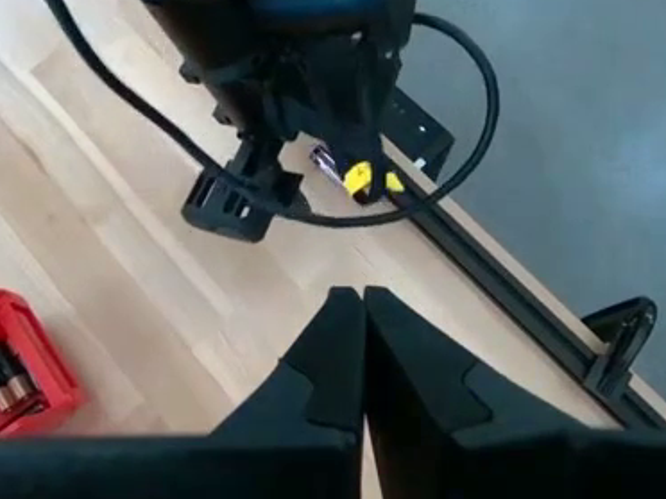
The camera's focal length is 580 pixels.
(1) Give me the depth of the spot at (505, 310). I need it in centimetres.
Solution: around 44.8 cm
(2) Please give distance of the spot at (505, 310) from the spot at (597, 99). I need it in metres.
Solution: around 1.231 m
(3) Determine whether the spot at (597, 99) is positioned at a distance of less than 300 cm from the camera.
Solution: yes
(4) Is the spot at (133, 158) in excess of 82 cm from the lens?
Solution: no
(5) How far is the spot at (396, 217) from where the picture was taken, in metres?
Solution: around 0.445 m
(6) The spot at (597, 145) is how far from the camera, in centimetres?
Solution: around 144.0 cm
